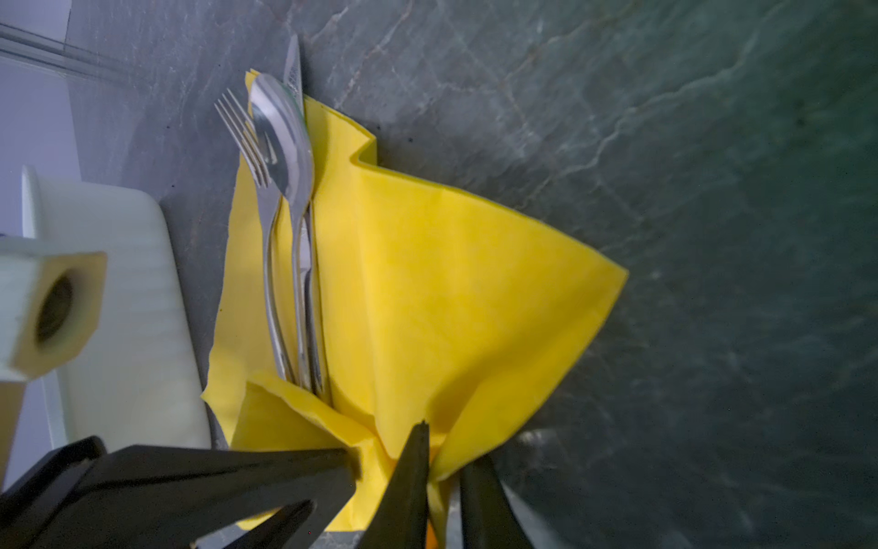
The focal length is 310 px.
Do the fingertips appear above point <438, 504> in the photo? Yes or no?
Yes.
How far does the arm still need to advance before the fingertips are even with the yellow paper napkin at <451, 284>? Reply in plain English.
About 1.6 cm.
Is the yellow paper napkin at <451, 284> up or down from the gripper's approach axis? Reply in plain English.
In the end effector's frame, pointing straight at the yellow paper napkin at <451, 284> requires the gripper to move up.
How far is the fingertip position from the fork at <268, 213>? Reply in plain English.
12.3 cm in a straight line.
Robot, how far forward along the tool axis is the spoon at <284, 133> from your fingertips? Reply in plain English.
That'd be 6.2 cm.
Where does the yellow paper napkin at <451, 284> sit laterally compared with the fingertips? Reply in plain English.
0.4 cm right to line up with the yellow paper napkin at <451, 284>.
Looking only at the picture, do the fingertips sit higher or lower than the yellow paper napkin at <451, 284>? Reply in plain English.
The fingertips are lower in the picture.
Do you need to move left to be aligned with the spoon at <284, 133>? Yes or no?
Yes.
